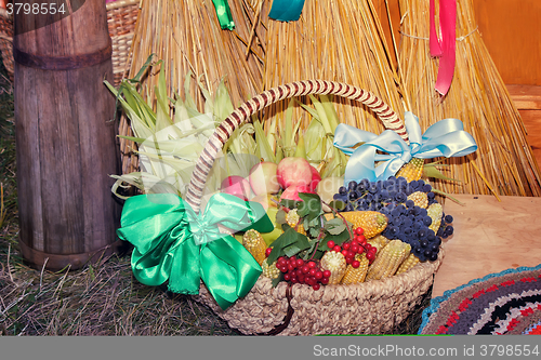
### Confirm or deny: the bunch of dark grapes is wider than 6.3 inches.
a) Yes
b) No
b

### Which of these two is further from the camera: the corn cob @ (x=366, y=221), the red apple @ (x=264, y=178)?
a) the corn cob
b) the red apple
b

### Find the distance between the wicker basket @ (x=303, y=298) and the corn cob @ (x=366, y=221).
a) 3.3 inches
b) 12.5 inches
c) 6.5 inches
c

### If I'm looking through this camera, how far away is the green satin ribbon bow @ (x=193, y=243)?
a) 64.7 inches
b) 40.8 inches
c) 102.6 inches
b

### Would you say the red apple @ (x=264, y=178) is wider than 4 inches?
a) No
b) Yes
a

### Please work out how wide the corn cob @ (x=366, y=221) is.
a) 1.6 inches
b) 0.9 inches
c) 0.5 inches
a

